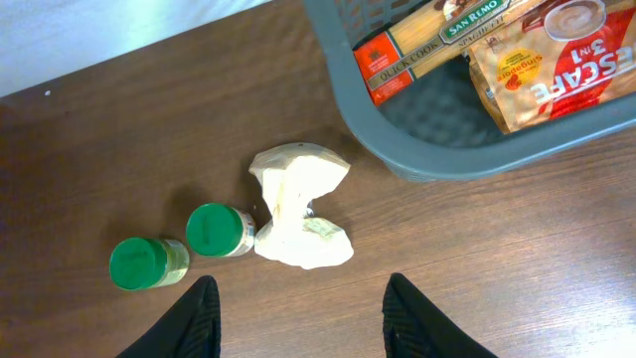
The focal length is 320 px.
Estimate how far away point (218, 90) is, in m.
0.535
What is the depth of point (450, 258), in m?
0.421
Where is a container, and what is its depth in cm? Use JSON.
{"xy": [149, 260], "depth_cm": 40.1}
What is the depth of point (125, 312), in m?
0.482
